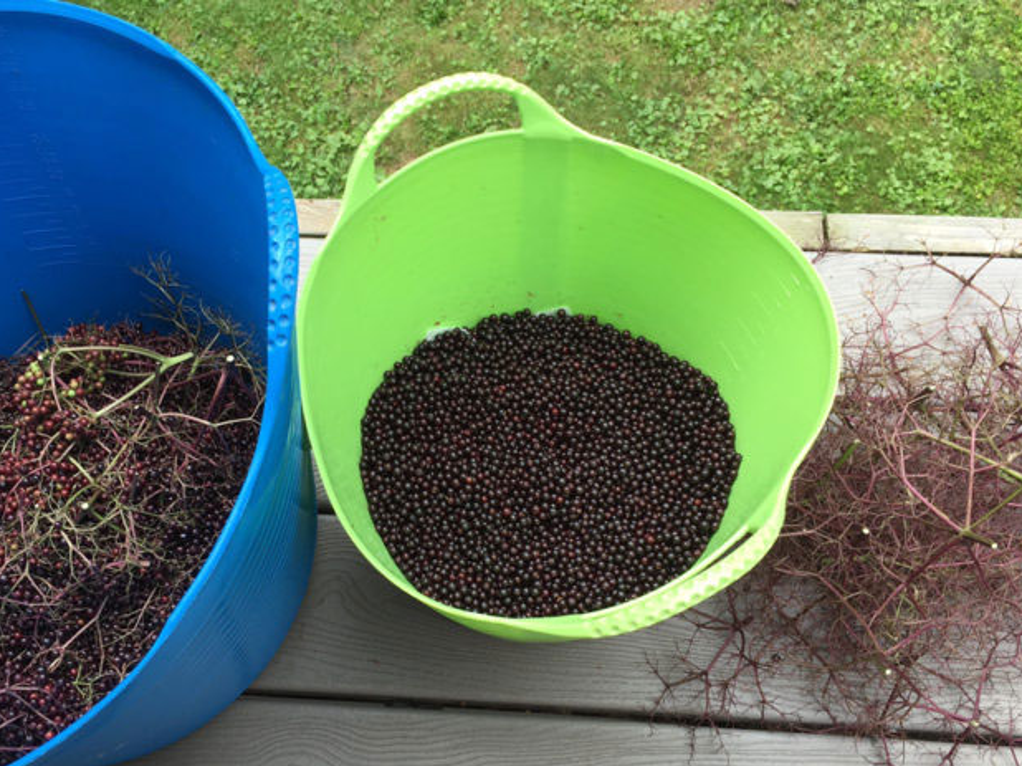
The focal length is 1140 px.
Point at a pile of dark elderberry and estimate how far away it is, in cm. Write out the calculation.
Location: (546, 465)
Endpoints: (361, 469), (738, 462)
Size in the image = √((738 − 361)² + (469 − 462)²) = 377 px
Real size ≈ 23.2 cm
Distance = focal length × real size ÷ size in the image = 1140 × 23.2 ÷ 377 = 70.2 cm
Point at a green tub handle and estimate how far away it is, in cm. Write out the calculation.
Location: (427, 96)
Endpoints: (354, 156), (536, 93)
Size in the image = √((536 − 354)² + (156 − 93)²) = 193 px
Real size ≈ 10.2 cm
Distance = focal length × real size ÷ size in the image = 1140 × 10.2 ÷ 193 = 60.2 cm
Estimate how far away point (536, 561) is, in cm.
66.5
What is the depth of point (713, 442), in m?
0.702
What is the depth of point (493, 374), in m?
0.737
